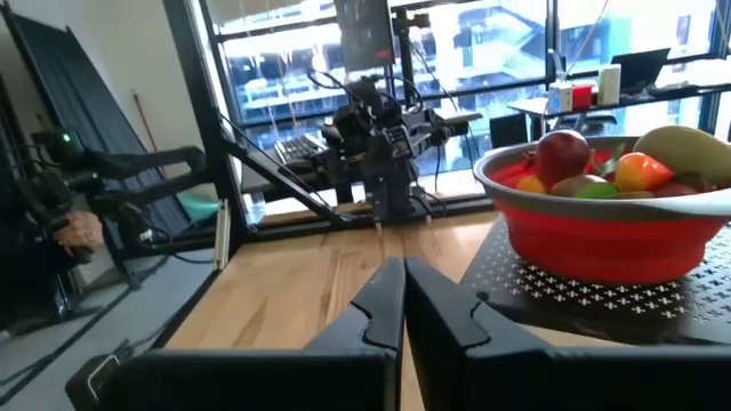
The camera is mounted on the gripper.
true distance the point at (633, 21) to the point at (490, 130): 5.5 ft
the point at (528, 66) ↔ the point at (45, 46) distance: 12.5 ft
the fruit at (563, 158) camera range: 1.1 ft
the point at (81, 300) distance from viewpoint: 8.2 ft
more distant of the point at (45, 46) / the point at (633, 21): The point at (633, 21)
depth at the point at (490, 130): 12.0 ft
